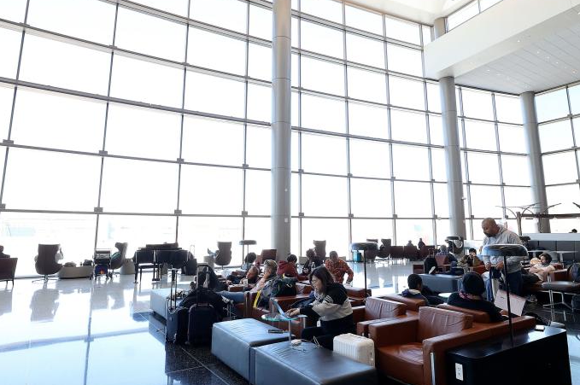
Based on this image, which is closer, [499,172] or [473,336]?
[473,336]

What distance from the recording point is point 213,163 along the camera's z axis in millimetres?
12751

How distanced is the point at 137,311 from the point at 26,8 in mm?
9685

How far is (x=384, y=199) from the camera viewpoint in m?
15.2

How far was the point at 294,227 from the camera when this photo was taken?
13597 millimetres

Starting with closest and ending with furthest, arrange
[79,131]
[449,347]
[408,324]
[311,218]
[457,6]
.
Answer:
[449,347]
[408,324]
[79,131]
[311,218]
[457,6]

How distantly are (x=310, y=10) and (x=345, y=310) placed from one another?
1458cm

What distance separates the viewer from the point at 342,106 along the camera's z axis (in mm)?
14997

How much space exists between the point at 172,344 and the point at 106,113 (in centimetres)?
909

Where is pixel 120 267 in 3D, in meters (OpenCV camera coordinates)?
(-4.96, 2.19, 11.20)

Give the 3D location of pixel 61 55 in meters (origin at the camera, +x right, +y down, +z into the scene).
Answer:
(-6.76, -4.08, 11.12)

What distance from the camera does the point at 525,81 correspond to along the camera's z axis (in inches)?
673

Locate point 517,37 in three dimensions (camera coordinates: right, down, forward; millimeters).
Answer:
(8347, -5705, 12675)

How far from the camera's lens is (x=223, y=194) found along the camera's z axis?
42.2ft

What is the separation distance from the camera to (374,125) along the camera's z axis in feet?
50.7

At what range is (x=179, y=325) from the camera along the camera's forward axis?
4630 mm

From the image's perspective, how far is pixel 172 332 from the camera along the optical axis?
472 cm

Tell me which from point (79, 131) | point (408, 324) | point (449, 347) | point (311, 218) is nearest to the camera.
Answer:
point (449, 347)

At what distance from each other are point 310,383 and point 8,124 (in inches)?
451

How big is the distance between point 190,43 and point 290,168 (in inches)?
222

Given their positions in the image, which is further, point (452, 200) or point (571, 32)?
point (452, 200)

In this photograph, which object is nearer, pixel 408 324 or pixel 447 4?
pixel 408 324

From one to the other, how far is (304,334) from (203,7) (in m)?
13.2
